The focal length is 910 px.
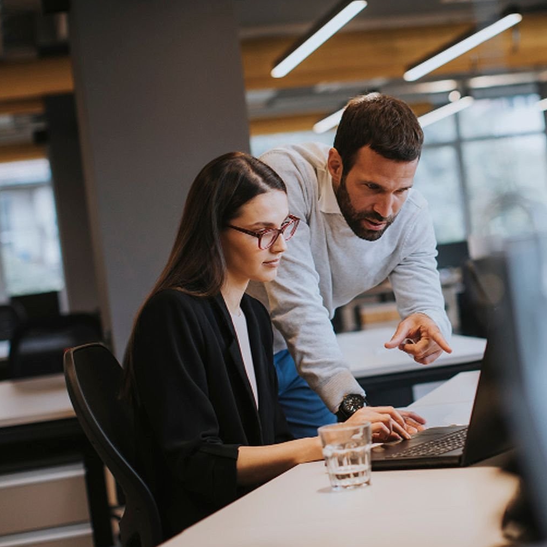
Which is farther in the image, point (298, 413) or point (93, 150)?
point (93, 150)

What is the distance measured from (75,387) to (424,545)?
0.84 metres

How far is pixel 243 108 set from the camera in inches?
167

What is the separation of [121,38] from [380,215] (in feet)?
7.68

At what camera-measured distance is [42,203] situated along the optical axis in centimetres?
1396

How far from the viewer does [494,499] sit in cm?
125

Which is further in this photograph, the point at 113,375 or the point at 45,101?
the point at 45,101

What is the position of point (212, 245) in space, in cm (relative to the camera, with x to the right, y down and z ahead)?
(-13, -6, 187)

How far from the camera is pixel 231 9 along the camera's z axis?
13.8 feet

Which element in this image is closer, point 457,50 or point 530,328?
point 530,328

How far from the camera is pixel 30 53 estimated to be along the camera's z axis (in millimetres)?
8317

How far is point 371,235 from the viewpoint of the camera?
7.49 feet

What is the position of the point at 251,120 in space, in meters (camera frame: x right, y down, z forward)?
(-0.34, -2.32, 13.70)

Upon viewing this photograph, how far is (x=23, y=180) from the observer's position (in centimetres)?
1395

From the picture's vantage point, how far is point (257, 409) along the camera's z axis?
187 cm

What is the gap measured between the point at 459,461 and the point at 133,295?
288 centimetres

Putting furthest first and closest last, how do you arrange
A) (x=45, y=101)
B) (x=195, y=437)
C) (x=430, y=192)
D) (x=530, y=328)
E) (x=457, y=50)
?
(x=430, y=192) → (x=45, y=101) → (x=457, y=50) → (x=195, y=437) → (x=530, y=328)

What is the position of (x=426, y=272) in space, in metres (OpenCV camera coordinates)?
(0.41, 0.00, 2.42)

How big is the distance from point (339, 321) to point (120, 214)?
3719 millimetres

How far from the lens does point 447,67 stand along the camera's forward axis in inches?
408

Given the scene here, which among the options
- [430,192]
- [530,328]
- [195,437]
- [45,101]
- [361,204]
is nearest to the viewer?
[530,328]

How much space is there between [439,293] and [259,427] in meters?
0.76

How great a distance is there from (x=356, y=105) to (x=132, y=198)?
217cm
